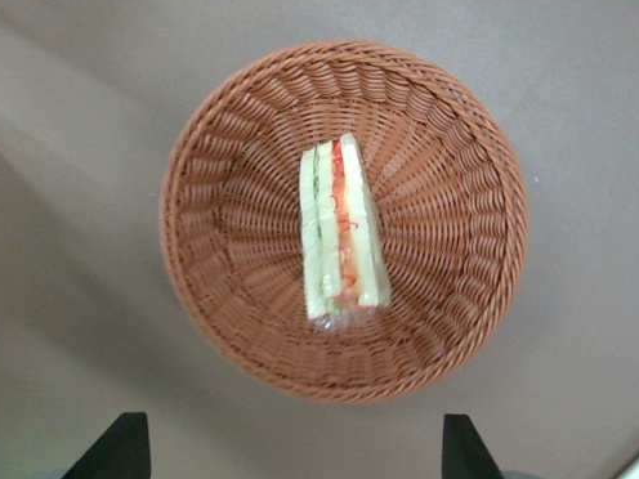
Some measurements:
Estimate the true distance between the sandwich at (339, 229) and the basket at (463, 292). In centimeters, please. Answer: 13.7cm.
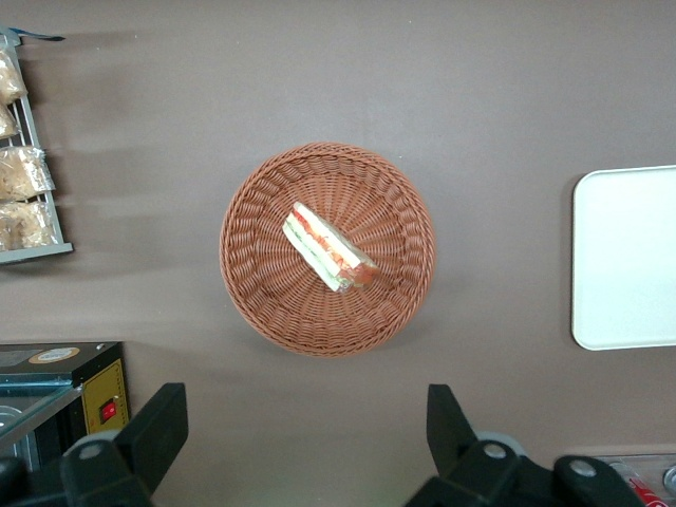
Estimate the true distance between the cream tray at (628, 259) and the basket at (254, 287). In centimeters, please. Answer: 54.9cm.
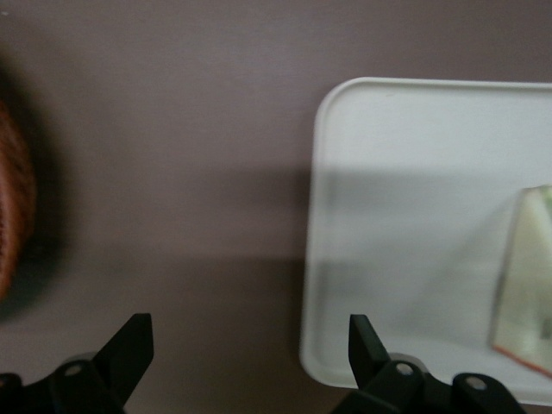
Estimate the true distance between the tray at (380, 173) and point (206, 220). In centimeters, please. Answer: 14.9cm.
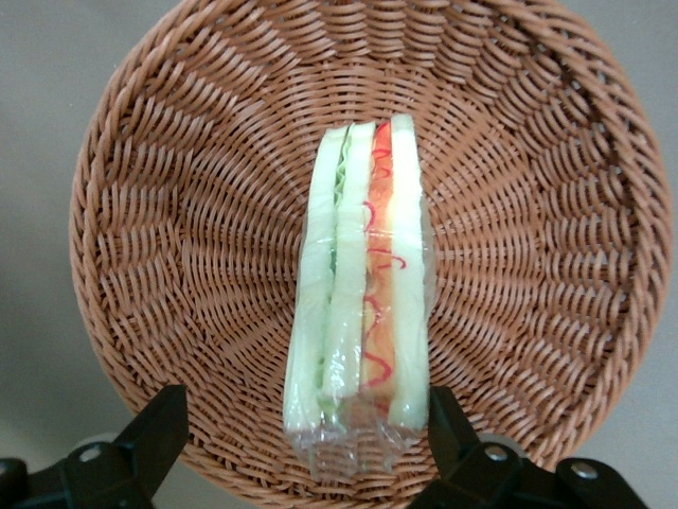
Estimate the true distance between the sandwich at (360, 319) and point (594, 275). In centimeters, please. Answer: 13.6cm.
